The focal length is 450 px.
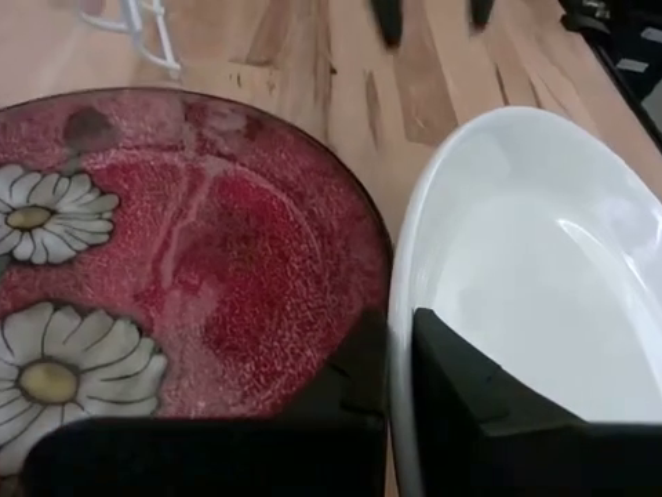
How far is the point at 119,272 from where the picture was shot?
19.6cm

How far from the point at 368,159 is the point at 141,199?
0.14m

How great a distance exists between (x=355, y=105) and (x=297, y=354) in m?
0.21

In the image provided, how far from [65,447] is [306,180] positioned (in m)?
0.21

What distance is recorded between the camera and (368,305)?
0.20 meters

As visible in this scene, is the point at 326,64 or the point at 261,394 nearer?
the point at 261,394

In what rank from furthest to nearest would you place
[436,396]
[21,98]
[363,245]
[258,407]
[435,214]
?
[21,98]
[363,245]
[258,407]
[435,214]
[436,396]

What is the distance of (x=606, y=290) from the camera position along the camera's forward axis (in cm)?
18.1

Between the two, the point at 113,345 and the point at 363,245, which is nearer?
the point at 113,345

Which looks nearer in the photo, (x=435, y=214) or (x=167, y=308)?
(x=435, y=214)

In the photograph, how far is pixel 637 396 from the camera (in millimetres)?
163

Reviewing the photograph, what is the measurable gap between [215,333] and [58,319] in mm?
61

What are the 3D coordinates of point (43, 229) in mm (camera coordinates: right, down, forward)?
(-129, -8, 201)

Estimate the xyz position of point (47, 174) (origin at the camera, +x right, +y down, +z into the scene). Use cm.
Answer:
(-13.8, -3.6, 22.0)

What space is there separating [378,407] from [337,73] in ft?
1.08

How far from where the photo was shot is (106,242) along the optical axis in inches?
8.01

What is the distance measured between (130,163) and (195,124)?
0.04m

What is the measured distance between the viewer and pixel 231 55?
0.33 m

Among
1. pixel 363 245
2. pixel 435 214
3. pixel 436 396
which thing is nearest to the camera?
pixel 436 396

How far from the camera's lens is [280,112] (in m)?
0.30

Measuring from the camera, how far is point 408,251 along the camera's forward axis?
0.11 m

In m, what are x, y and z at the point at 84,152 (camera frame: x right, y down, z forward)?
(-0.127, -0.049, 0.232)

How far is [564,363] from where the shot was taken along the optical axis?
0.16m
